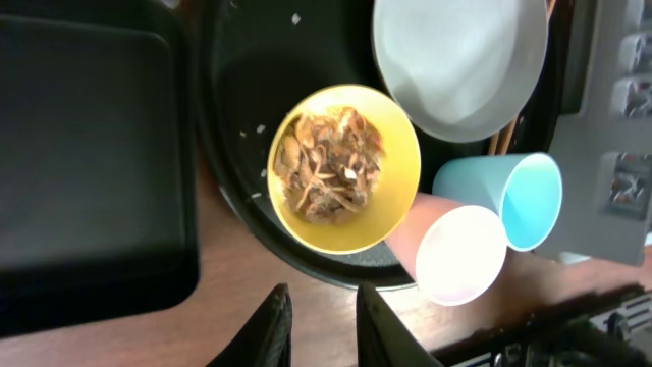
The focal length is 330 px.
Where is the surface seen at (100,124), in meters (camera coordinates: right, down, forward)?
(-0.145, -0.038, 0.210)

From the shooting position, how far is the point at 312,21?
0.824 feet

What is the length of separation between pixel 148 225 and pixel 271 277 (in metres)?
0.10

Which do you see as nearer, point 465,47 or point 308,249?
point 308,249

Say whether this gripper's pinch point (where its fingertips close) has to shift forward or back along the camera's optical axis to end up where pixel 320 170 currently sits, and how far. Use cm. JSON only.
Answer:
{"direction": "forward", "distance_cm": 16.2}

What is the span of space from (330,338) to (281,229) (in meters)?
0.12

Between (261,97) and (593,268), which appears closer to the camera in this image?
(261,97)

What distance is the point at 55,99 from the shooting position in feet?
0.65

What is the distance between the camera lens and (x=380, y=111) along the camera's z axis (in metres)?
0.25

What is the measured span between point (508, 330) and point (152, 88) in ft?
1.55

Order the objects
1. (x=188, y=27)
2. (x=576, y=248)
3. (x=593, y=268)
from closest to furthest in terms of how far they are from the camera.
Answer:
1. (x=188, y=27)
2. (x=576, y=248)
3. (x=593, y=268)

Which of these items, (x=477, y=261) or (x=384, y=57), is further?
(x=384, y=57)

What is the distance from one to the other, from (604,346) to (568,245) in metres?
0.14

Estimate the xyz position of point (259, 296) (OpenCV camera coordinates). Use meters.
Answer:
(-0.057, 0.094, 0.278)

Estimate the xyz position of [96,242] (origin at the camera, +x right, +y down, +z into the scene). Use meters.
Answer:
(-0.155, 0.039, 0.221)

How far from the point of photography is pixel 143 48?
0.21m

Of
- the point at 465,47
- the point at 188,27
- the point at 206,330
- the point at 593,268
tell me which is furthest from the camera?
the point at 593,268

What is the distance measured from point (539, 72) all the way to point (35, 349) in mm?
465

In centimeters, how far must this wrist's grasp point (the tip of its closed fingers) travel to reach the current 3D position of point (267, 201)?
17.3

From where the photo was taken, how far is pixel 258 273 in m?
0.27

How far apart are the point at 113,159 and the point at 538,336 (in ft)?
1.61

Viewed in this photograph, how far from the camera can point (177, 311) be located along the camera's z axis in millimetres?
254

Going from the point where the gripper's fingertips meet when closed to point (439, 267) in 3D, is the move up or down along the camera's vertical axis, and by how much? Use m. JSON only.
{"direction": "down", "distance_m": 0.027}

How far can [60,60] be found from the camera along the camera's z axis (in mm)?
197

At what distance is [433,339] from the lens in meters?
0.37

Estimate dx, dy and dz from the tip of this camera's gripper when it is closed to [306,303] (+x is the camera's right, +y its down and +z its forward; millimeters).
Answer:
(-18, 73, 201)

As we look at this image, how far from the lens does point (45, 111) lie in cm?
19.8
